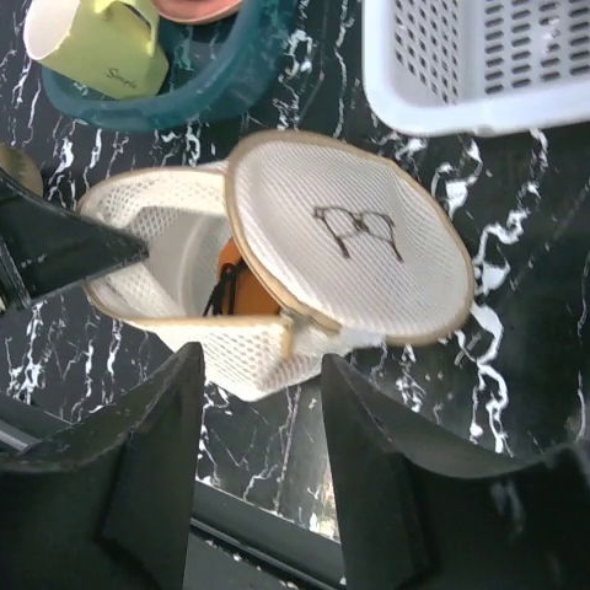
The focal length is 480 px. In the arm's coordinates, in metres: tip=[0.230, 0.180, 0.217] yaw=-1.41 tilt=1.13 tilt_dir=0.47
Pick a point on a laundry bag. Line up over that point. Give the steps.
Laundry bag: pixel (360, 258)
Where the gripper would land: (428, 371)
Offset right in the picture ≈ -0.008 m
Offset up in the picture ≈ 0.058 m
Picture right, in the arm's axes = (cos(yaw), sin(yaw)) = (cos(-1.41), sin(-1.41)) = (0.160, -0.987)
Picture up, in the arm's axes = (-sin(yaw), cos(yaw)) = (0.987, 0.160)
Move = offset right × picture right + offset up × picture up = -0.008 × (0.160, -0.987) + 0.058 × (0.987, 0.160) = (0.056, 0.017) m
Target = tip + move = (0.230, 0.180) + (0.056, 0.017) = (0.286, 0.197) m
Length of the move = √(0.056² + 0.017²) = 0.059 m
Lined up to begin with (within 0.02 m)? 0.059 ≥ 0.02, so no
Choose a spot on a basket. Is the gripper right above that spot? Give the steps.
Basket: pixel (452, 66)
Where the gripper would land: (428, 371)
Offset right in the picture ≈ 0.036 m
Offset up in the picture ≈ 0.193 m
Picture right, in the arm's axes = (cos(yaw), sin(yaw)) = (cos(-1.41), sin(-1.41)) = (0.160, -0.987)
Picture up, in the arm's axes = (-sin(yaw), cos(yaw)) = (0.987, 0.160)
Move = offset right × picture right + offset up × picture up = 0.036 × (0.160, -0.987) + 0.193 × (0.987, 0.160) = (0.196, -0.005) m
Target = tip + move = (0.230, 0.180) + (0.196, -0.005) = (0.426, 0.175) m
Length of the move = √(0.196² + (-0.005)²) = 0.196 m
Lined up (within 0.02 m)? 0.196 ≥ 0.02, so no
